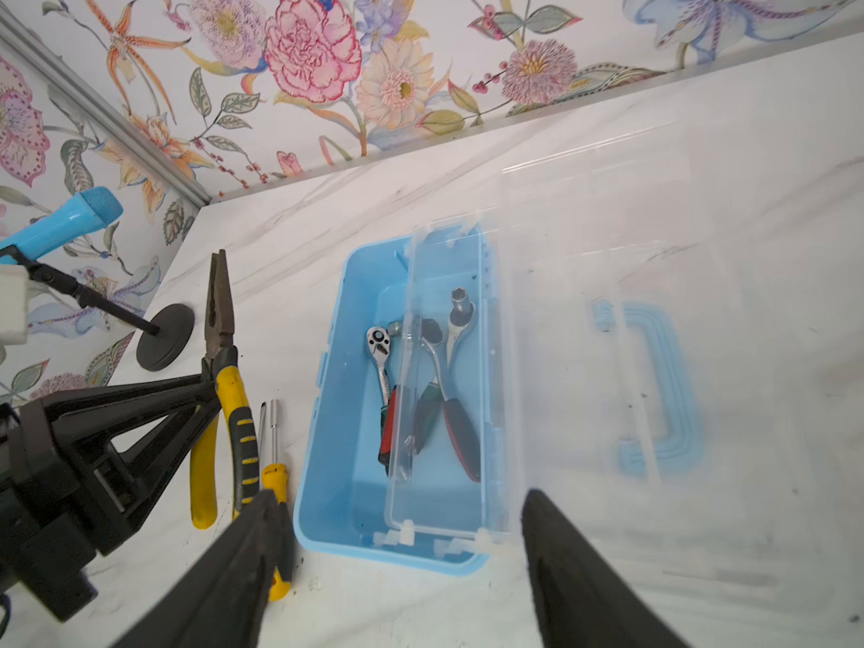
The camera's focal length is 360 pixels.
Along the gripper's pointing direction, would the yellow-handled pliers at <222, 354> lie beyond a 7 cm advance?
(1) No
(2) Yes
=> (2) Yes
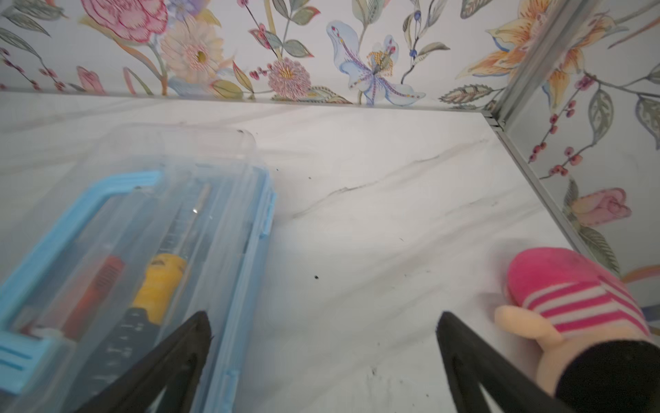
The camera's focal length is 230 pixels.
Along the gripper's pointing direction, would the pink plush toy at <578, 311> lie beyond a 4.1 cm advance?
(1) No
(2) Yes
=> (2) Yes
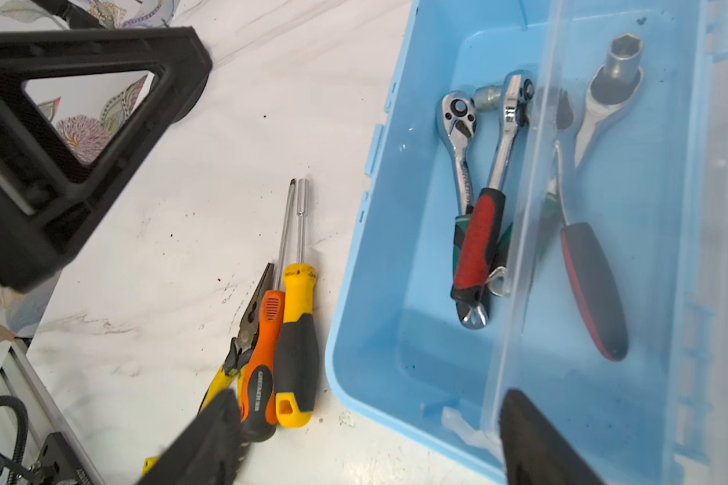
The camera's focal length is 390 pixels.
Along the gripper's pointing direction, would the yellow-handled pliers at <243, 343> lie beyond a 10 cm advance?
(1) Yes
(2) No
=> (1) Yes
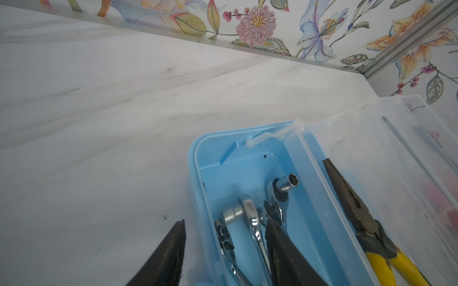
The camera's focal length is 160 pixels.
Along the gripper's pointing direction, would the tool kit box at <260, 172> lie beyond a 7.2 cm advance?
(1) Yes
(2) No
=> (1) Yes
